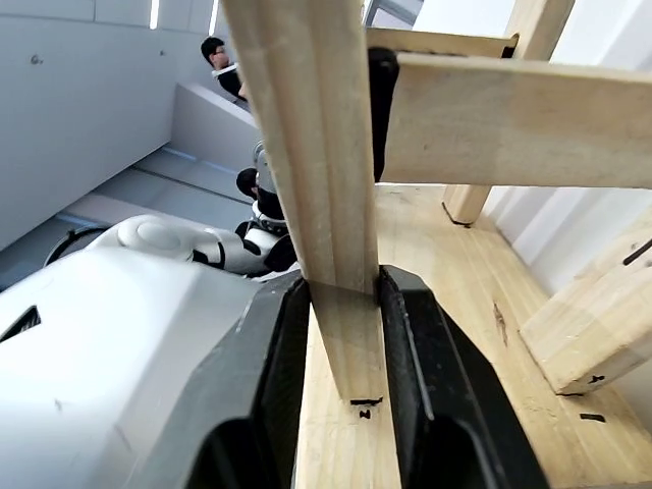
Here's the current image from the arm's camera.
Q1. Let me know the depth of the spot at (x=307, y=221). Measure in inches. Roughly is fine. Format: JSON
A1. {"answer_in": 3}

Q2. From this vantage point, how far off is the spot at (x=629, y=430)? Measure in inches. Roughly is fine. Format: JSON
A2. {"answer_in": 5}

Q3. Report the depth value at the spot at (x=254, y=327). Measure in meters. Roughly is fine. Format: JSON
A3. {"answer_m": 0.07}

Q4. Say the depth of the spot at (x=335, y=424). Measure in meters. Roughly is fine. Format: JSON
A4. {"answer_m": 0.13}

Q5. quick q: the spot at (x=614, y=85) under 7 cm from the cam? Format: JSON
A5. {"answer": false}

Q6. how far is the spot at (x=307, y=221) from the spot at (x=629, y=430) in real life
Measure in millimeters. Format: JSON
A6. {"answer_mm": 176}

